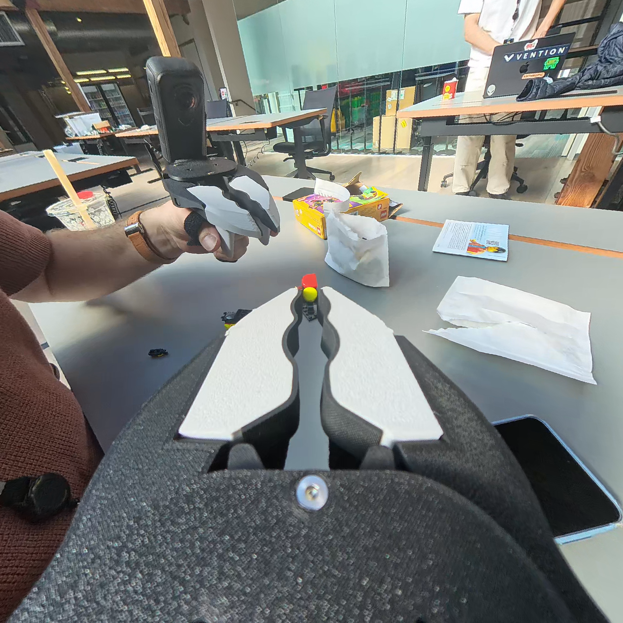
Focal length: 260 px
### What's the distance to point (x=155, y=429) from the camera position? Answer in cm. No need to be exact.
6 cm

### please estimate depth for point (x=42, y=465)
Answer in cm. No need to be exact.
20 cm

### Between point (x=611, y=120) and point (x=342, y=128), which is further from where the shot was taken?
point (x=342, y=128)

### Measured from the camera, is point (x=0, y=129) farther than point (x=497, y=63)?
yes

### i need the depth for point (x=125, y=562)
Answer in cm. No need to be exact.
4 cm

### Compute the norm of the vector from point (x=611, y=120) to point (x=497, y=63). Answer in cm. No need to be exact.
62 cm

